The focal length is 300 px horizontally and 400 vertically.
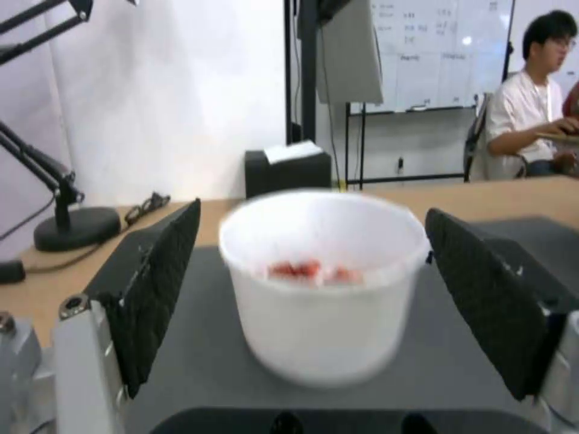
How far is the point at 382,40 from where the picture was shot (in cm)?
260.1

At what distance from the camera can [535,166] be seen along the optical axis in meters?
1.698

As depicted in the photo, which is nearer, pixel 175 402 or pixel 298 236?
pixel 175 402

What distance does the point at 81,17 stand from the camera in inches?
19.80

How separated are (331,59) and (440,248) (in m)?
1.874

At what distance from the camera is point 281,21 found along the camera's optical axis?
706mm

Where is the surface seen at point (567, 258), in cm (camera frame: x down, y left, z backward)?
(4.6, -46.3, -47.6)

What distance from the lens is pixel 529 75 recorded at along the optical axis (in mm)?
1839

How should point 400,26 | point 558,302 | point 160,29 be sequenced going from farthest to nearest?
point 400,26
point 160,29
point 558,302

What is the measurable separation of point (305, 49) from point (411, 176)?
262.1 centimetres

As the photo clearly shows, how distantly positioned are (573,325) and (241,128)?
73.3 centimetres

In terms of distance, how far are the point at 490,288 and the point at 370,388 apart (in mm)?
223

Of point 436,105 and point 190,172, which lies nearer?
point 190,172

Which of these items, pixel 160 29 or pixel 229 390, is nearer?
pixel 229 390

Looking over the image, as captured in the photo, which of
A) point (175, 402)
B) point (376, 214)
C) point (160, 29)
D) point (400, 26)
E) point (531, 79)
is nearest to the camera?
point (175, 402)

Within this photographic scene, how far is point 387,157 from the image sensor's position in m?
3.069

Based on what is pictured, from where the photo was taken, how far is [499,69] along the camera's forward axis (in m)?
2.789

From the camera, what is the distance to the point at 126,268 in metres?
0.084

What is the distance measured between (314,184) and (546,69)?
2.005 meters

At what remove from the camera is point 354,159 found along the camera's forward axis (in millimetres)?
3009

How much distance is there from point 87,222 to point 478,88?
332.0 cm

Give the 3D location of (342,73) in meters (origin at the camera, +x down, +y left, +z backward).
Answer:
(-0.695, -0.335, -1.812)

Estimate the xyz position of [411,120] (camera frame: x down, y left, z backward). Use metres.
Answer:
(-0.786, -1.273, -3.000)
